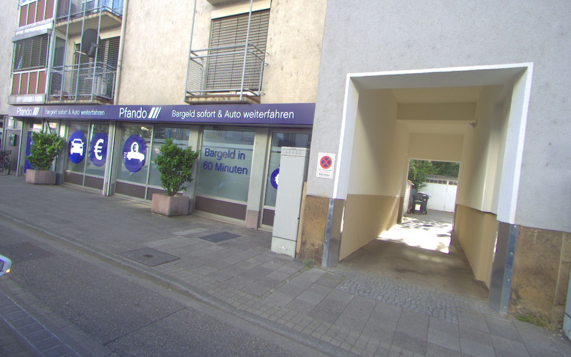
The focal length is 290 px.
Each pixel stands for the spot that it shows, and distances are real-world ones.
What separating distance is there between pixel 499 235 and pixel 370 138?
2983 millimetres

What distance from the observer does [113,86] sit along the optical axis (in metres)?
9.87

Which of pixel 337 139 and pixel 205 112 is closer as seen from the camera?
pixel 337 139

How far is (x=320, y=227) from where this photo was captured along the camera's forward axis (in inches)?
193

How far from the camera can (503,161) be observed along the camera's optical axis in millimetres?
4679

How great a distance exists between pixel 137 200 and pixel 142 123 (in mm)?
2343

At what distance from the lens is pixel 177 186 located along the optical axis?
7823mm

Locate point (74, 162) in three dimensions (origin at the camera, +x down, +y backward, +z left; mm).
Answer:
(-877, -11133, 8066)

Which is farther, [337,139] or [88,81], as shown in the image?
[88,81]

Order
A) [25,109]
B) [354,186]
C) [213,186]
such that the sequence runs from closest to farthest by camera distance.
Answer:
[354,186], [213,186], [25,109]

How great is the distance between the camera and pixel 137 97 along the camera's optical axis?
371 inches

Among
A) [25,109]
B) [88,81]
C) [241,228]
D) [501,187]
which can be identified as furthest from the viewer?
[25,109]

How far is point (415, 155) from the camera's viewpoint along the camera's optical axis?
13.8 m

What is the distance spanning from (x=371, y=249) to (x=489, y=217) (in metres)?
2.49

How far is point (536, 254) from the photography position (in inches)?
142

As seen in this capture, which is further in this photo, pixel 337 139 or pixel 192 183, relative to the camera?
pixel 192 183

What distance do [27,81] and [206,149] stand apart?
922cm

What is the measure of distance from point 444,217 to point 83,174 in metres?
20.5

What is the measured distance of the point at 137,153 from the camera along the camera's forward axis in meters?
9.47

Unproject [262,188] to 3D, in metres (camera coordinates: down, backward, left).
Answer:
(0.04, -7.23, 0.59)

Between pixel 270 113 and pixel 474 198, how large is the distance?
503 cm

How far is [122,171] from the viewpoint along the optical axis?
999cm

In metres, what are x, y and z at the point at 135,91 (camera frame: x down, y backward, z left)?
(-2.95, -9.51, 4.90)
